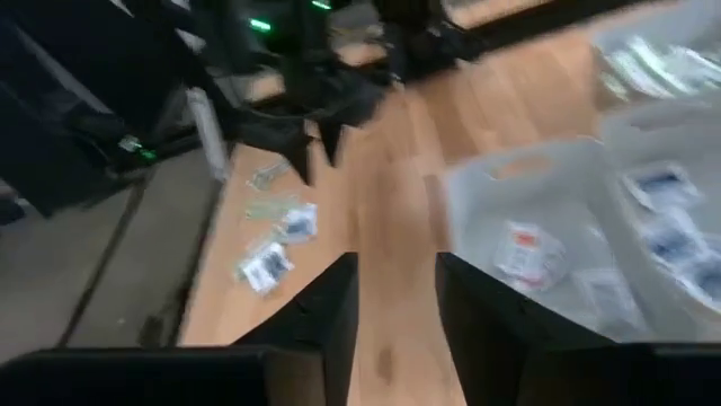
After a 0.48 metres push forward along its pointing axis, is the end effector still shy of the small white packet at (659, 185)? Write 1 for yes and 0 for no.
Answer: 0
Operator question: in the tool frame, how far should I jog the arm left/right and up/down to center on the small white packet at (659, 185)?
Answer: Move the gripper 11 inches to the right and 2 inches down.
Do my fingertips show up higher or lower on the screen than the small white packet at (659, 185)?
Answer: In the photo, the fingertips appear lower than the small white packet at (659, 185).
